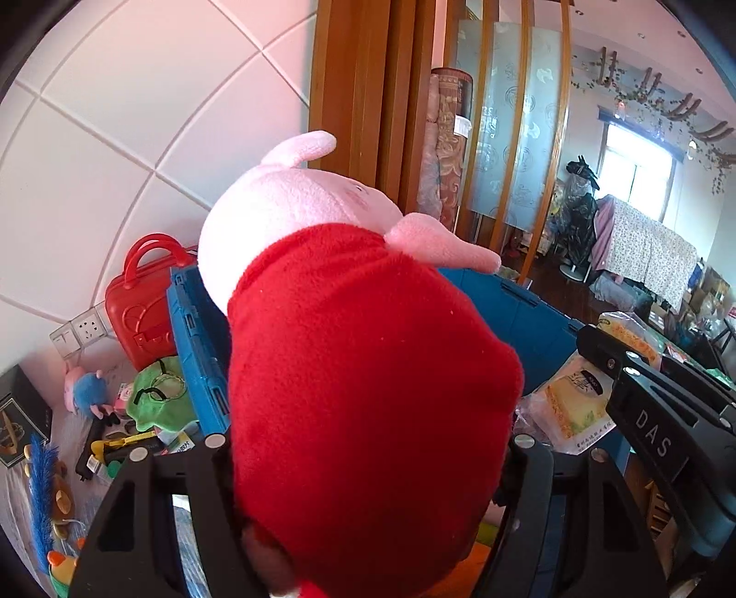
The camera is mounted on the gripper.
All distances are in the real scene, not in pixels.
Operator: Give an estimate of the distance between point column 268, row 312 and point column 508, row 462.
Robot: Roughly 8.7 cm in a straight line.
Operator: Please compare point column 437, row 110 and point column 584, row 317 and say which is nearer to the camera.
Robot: That's point column 437, row 110.
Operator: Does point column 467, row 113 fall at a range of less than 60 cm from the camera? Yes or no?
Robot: No.
